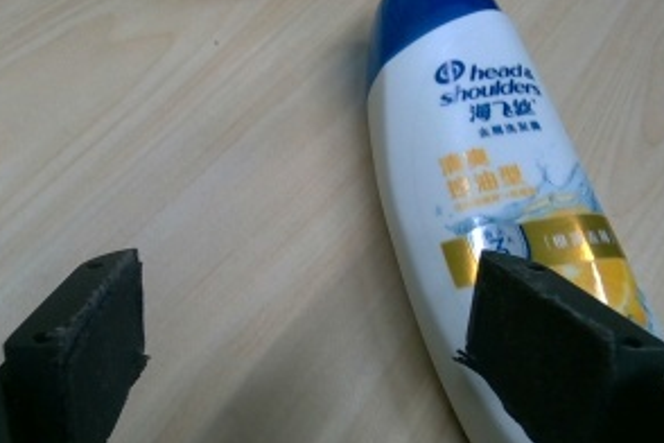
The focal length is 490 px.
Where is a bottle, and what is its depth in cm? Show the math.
Pixel: (482, 177)
Endpoints: (408, 292), (600, 206)
Span in the image = √((600 - 408)² + (292 - 206)²) = 210 px
Actual span ≈ 5.7 cm
Depth = focal length × actual span / span in the image = 490 × 5.7 / 210 = 13.3 cm
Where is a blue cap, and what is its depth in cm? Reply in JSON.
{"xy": [425, 12], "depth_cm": 15.7}
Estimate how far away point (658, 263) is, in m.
0.175
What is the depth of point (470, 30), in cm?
15.3
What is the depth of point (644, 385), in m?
0.066
